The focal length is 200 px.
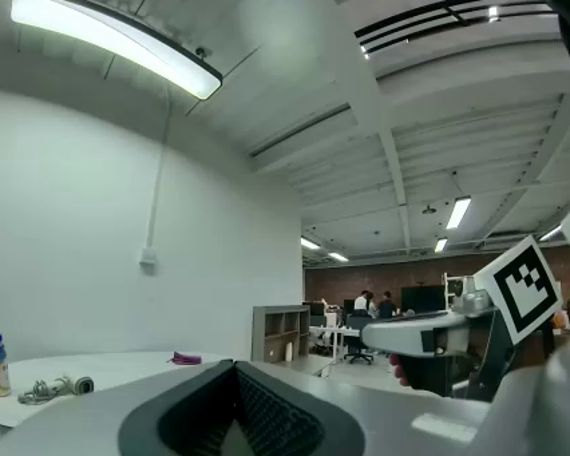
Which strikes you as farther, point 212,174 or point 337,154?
point 337,154

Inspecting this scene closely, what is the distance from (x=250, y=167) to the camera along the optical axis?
7.641 ft

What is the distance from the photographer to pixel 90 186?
0.888 m

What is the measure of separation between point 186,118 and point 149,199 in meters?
0.961

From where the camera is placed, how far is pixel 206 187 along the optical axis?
170.3 centimetres

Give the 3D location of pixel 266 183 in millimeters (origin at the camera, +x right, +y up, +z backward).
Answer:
(-212, 549, -2524)

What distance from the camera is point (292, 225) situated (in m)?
2.831

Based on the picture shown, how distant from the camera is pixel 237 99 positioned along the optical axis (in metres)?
1.647

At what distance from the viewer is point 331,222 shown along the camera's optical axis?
4325 millimetres

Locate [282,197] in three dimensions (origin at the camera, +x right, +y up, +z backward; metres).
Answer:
(-0.022, 0.416, -2.786)

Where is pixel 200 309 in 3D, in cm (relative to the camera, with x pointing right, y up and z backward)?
(-63.6, -62.3, -135.8)

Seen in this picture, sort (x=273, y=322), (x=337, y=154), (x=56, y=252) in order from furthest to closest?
1. (x=337, y=154)
2. (x=273, y=322)
3. (x=56, y=252)

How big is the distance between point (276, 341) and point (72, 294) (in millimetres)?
1946

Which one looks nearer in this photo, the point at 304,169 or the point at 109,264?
the point at 109,264

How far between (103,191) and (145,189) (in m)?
0.296

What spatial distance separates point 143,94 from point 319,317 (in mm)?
4580

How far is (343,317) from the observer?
4185mm

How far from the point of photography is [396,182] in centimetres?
272.3

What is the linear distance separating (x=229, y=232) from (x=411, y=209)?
3.392 meters

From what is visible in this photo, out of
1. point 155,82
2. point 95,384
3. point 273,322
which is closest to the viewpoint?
point 95,384

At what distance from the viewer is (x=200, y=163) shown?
1.700 m

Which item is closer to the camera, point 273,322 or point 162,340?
point 162,340

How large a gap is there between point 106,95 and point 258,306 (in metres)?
2.273
